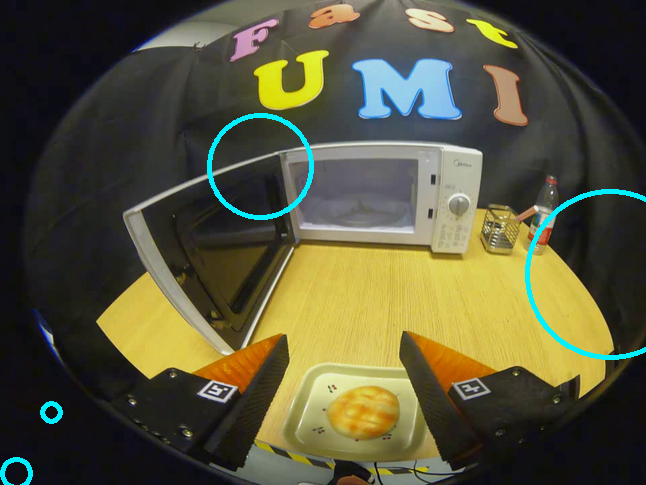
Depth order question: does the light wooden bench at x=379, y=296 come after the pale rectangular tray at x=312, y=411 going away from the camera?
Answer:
yes
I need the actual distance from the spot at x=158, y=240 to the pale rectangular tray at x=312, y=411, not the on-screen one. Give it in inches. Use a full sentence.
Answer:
In the real scene, the spot at x=158, y=240 and the pale rectangular tray at x=312, y=411 are separated by 10.0 in, point to point.
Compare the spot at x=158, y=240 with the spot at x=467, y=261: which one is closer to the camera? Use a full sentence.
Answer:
Of the spot at x=158, y=240 and the spot at x=467, y=261, the one in front from the camera's view is the spot at x=158, y=240.
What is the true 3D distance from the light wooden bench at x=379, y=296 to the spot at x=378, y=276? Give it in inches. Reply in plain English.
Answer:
Straight-line distance, the light wooden bench at x=379, y=296 to the spot at x=378, y=276: 2.1 in.
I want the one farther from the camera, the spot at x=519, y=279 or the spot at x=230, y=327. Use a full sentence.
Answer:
In terms of distance to the camera, between the spot at x=519, y=279 and the spot at x=230, y=327 the larger belongs to the spot at x=519, y=279.
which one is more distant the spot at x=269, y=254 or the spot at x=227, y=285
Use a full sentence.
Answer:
Looking at the spot at x=269, y=254 and the spot at x=227, y=285, the one further back is the spot at x=269, y=254.
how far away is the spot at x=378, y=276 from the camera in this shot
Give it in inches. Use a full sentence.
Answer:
From where the picture was taken, the spot at x=378, y=276 is about 15.1 in away.
